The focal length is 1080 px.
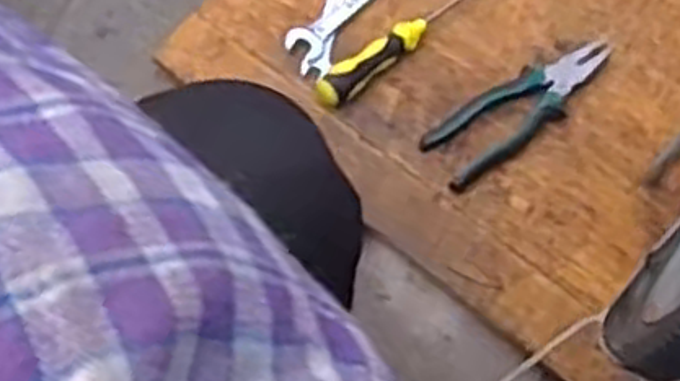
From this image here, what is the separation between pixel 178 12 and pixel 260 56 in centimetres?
10.6

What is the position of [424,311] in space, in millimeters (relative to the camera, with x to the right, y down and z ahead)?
(73, 105, 937)

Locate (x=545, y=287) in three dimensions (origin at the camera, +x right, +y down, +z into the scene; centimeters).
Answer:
(17.5, 8.3, 92.6)

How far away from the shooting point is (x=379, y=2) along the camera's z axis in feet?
3.28

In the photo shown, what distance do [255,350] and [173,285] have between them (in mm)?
14

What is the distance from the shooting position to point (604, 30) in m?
1.00

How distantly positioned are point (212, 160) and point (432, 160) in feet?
1.54

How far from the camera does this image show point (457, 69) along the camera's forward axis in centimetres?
98.6

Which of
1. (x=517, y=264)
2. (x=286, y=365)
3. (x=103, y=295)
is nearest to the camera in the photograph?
(x=103, y=295)

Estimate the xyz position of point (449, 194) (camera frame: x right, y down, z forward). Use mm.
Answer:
(96, 4, 951)

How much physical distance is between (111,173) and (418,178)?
85.3 cm

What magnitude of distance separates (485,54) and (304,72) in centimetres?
16.8

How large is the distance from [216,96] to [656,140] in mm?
563

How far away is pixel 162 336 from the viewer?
9.1 centimetres

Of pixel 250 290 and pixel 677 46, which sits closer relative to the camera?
pixel 250 290

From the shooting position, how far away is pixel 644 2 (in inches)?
39.42

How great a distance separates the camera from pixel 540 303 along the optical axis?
92.4cm

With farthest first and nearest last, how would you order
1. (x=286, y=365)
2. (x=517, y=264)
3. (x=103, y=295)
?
(x=517, y=264), (x=286, y=365), (x=103, y=295)

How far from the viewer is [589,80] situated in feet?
3.20

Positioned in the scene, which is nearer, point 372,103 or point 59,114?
point 59,114

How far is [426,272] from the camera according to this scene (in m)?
0.94

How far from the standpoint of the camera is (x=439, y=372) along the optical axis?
92.0 cm

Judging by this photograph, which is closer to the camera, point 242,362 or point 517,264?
point 242,362
